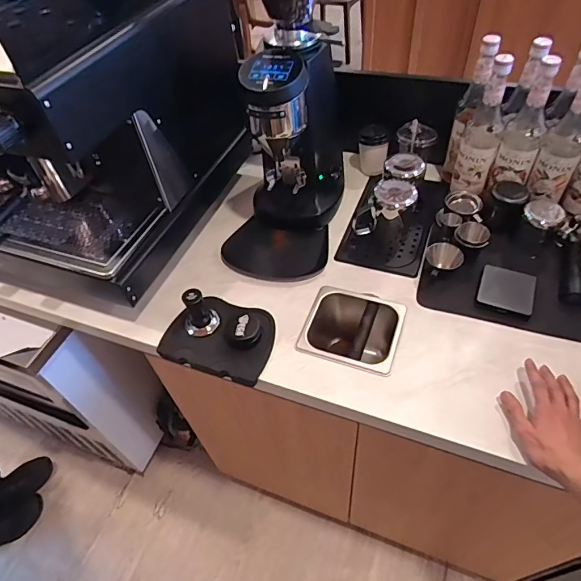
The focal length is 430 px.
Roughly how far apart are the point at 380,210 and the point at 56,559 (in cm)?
144.3

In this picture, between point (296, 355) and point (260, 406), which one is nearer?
point (296, 355)

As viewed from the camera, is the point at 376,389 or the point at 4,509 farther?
the point at 4,509

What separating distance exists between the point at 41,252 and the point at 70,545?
107.9 centimetres

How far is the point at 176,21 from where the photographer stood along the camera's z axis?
0.779m

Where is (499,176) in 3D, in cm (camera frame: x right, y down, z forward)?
(43.0, -23.5, 88.5)

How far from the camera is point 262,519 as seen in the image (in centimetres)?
139.4

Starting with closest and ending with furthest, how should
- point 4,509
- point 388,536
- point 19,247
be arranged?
point 19,247 < point 388,536 < point 4,509

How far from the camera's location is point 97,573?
4.319 ft

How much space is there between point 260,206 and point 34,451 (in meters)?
1.400

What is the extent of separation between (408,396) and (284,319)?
26.2cm

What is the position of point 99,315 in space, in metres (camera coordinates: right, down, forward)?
(-0.381, 0.049, 0.854)

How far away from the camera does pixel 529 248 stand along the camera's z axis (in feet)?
2.760

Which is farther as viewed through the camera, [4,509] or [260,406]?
[4,509]

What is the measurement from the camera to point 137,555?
133.6cm

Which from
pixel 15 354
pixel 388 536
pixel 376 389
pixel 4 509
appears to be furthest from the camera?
pixel 4 509

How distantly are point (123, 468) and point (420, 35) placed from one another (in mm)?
2632

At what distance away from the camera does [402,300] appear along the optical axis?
825 mm

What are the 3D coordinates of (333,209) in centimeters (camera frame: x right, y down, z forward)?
(9.9, -18.5, 97.8)

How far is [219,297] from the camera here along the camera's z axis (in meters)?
0.846

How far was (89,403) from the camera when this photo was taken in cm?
112.6

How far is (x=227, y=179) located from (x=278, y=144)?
25.3 cm

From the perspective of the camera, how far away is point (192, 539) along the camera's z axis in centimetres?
136.6
